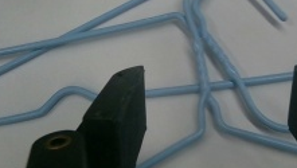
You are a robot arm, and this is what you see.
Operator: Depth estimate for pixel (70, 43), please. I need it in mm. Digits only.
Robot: 197
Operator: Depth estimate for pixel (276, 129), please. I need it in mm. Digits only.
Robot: 154
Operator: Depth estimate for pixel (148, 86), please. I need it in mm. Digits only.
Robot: 178
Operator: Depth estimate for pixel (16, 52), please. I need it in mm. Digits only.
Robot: 203
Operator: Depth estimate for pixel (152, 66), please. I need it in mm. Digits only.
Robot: 181
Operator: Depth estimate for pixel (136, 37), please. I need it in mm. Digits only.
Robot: 189
